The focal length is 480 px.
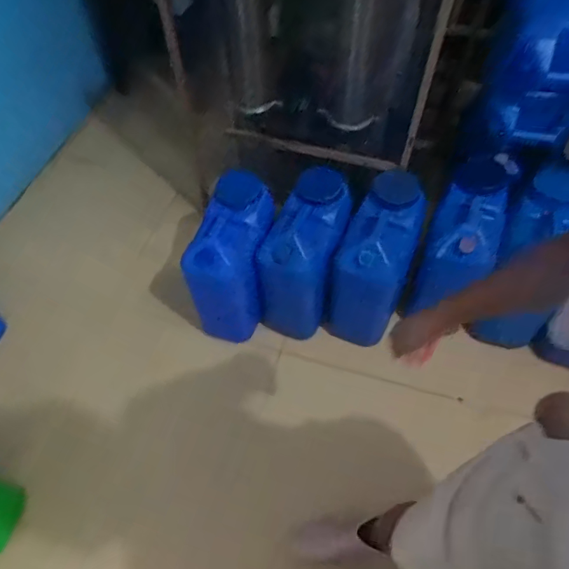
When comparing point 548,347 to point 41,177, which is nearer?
point 548,347

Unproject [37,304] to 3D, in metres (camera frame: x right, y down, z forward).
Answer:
(-0.757, 0.063, 1.433)

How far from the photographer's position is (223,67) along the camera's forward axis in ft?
3.945

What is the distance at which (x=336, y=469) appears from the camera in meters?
1.521

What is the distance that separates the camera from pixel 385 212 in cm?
120.2

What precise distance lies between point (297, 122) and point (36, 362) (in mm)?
1044

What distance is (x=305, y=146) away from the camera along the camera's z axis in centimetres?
133.7

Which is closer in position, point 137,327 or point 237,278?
point 237,278

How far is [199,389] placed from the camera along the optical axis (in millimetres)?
1525

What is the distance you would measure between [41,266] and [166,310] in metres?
0.398

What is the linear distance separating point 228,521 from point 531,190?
128.2 cm

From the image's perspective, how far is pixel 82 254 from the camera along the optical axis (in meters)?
1.462

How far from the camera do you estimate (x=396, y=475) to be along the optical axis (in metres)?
1.522

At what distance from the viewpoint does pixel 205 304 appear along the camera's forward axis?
1.360 m

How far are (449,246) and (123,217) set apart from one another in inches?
37.59

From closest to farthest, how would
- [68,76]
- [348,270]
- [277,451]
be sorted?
[348,270] < [277,451] < [68,76]

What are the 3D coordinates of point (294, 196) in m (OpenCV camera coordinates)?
(0.026, -0.231, 1.263)

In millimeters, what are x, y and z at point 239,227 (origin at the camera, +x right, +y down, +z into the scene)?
(-116, -146, 1218)

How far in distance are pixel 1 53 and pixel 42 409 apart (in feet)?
3.917

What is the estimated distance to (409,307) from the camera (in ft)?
4.230

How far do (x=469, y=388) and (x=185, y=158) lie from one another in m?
1.170

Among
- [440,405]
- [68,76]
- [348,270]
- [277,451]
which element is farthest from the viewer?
[68,76]

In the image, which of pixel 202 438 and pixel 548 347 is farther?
pixel 202 438
